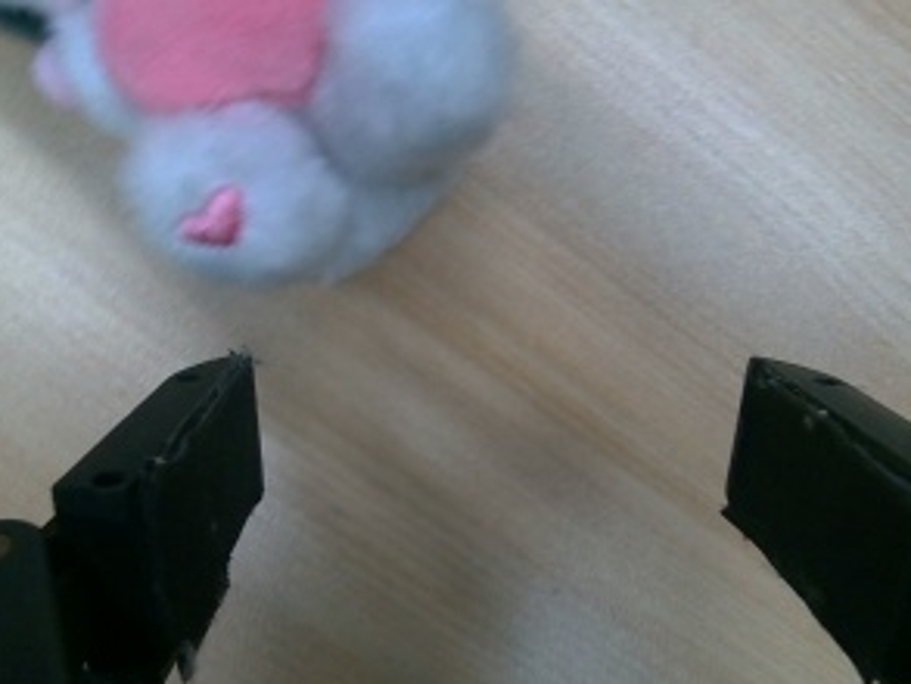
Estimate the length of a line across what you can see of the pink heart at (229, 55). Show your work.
True size ≈ 2.3 cm
Edges: (104, 55), (318, 55)
Size in pixels = 318 - 104 = 214 px
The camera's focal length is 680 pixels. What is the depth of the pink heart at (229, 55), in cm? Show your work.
Depth = focal length * true size / size in pixels = 680 * 2.3 / 214 = 7.3 cm
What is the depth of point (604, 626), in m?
0.135
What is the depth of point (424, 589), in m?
0.133
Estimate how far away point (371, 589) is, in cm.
13.2
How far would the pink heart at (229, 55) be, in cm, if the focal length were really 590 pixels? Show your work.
Depth = focal length * true size / size in pixels = 590 * 2.3 / 214 = 6.3 cm
